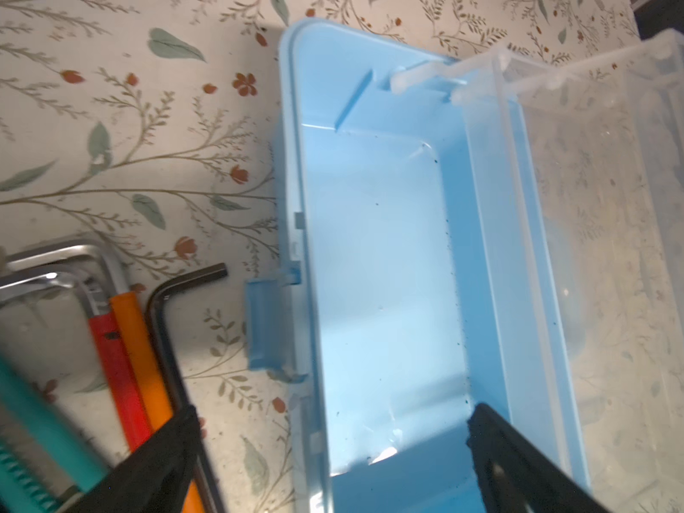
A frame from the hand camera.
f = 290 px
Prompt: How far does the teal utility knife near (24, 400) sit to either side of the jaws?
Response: My estimate is 0.133m to the left.

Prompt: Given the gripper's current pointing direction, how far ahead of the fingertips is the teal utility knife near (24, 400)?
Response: Looks like 0.025m.

